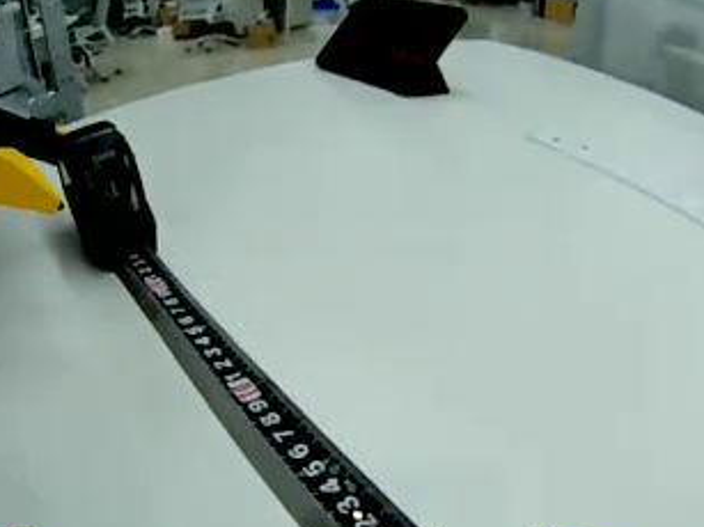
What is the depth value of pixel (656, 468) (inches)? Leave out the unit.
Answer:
7
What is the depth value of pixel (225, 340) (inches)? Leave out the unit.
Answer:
9
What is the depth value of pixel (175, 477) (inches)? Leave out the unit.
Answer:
7
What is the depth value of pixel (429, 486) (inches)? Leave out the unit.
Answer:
7
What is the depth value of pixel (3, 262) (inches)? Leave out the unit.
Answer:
11
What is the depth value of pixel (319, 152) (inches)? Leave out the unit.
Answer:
16
